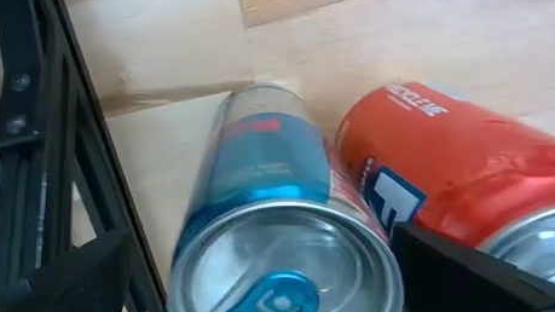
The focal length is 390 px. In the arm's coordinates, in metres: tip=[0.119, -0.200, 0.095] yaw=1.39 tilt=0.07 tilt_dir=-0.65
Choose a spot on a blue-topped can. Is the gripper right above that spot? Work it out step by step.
Blue-topped can: at (285, 277)
Spot straight below the gripper: (257, 245)
Error right in the image ≈ 0.006 m
Error up in the image ≈ 0.001 m
Image right, in the arm's axes = (cos(yaw), sin(yaw)) = (cos(1.39), sin(1.39)) = (0.180, 0.984)
Image up, in the arm's axes = (-sin(yaw), cos(yaw)) = (-0.984, 0.180)
Move = error right × image right + error up × image up = 0.006 × (0.180, 0.984) + 0.001 × (-0.984, 0.180) = (0.000, 0.006) m
Target = tip + move = (0.119, -0.200) + (0.000, 0.006) = (0.119, -0.194) m
Length of the move = √(0.000² + 0.006²) = 0.006 m
Lined up (within 0.02 m)? 0.006 < 0.02, so yes
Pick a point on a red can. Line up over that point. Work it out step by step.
Red can: at (461, 186)
Spot straight below the gripper: (257, 245)
Error right in the image ≈ 0.060 m
Error up in the image ≈ 0.013 m
Image right, in the arm's axes = (cos(yaw), sin(yaw)) = (cos(1.39), sin(1.39)) = (0.180, 0.984)
Image up, in the arm's axes = (-sin(yaw), cos(yaw)) = (-0.984, 0.180)
Move = error right × image right + error up × image up = 0.060 × (0.180, 0.984) + 0.013 × (-0.984, 0.180) = (-0.002, 0.061) m
Target = tip + move = (0.119, -0.200) + (-0.002, 0.061) = (0.117, -0.139) m
Length of the move = √((-0.002)² + 0.061²) = 0.061 m
Lined up already (within 0.02 m)? 0.061 ≥ 0.02, so no
